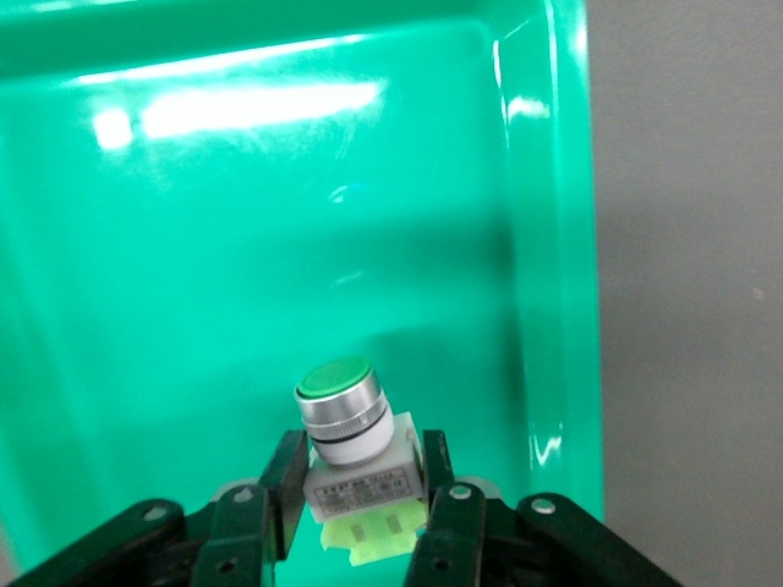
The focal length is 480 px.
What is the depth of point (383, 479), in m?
0.143
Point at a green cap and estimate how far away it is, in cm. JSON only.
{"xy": [333, 378], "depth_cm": 15.0}
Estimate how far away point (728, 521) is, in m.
0.261
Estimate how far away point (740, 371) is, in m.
0.237
